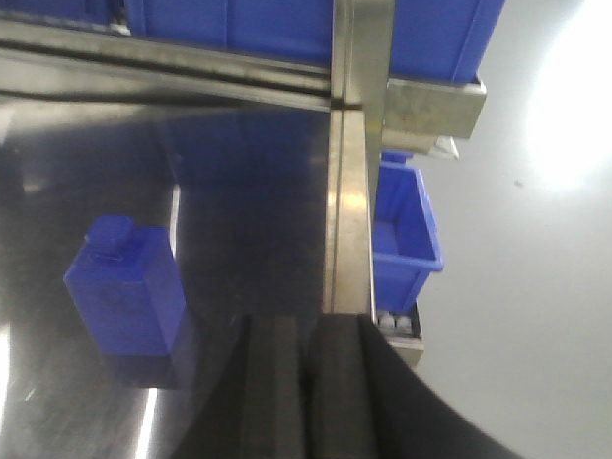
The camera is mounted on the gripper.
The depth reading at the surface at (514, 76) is 93.2 inches.
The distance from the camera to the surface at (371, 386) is 3.9 inches.
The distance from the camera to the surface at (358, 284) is 13.7 inches.
